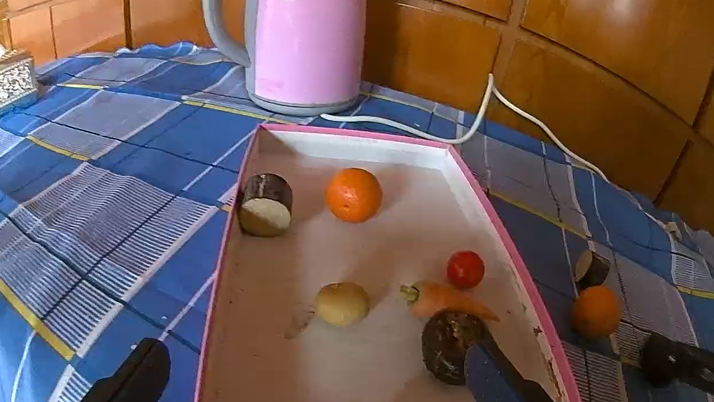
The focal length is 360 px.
[INFO] the tomato at pixel (464,267) / the pink kettle at pixel (301,56) distance: 28 cm
[INFO] farther object (the pink kettle at pixel (301,56) | the carrot at pixel (426,298)): The pink kettle
[INFO] breadth of the pale round fruit at pixel (340,303): 3 cm
